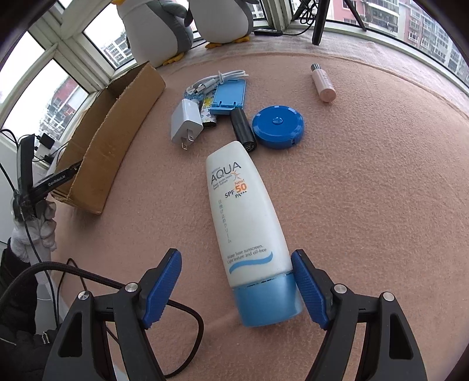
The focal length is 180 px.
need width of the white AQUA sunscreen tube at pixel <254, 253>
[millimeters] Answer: Around 42 mm, I'd say.
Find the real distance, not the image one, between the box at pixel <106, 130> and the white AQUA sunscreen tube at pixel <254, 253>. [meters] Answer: Approximately 0.234 m.
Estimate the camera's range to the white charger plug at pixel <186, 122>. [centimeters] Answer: That's 16.3 cm.
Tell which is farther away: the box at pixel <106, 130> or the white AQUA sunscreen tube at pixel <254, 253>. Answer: I think the box.
